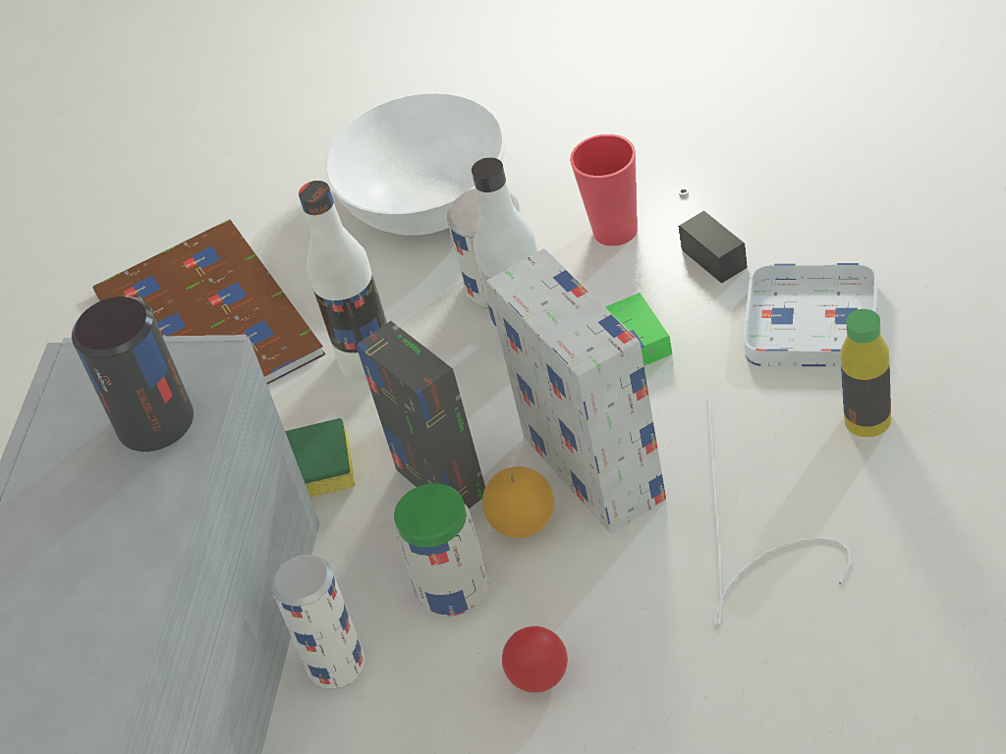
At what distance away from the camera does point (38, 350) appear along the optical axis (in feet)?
6.79

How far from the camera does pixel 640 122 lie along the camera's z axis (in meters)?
2.16

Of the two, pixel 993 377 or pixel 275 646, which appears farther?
pixel 993 377

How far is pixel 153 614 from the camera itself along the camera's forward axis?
1468mm

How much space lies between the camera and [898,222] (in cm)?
198.4

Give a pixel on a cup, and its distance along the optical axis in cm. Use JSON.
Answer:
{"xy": [607, 187], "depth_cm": 195.9}

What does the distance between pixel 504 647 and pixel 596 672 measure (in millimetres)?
86

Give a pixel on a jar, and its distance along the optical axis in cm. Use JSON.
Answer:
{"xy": [440, 550], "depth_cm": 166.6}

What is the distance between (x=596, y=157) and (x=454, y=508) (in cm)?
49.9

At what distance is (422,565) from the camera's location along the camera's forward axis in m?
1.68

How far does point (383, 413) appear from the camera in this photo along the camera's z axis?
1.79m

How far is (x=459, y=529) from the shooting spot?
1667 mm

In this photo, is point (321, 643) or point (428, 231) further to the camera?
point (428, 231)

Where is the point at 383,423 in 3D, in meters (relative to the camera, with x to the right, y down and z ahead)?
(-0.112, 0.044, 1.813)

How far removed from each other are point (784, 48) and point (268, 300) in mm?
661

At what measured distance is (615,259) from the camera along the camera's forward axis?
201.7 cm

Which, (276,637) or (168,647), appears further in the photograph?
(276,637)

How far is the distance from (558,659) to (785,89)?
2.651 ft

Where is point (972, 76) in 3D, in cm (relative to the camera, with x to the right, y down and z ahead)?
(51.5, -33.0, 211.8)
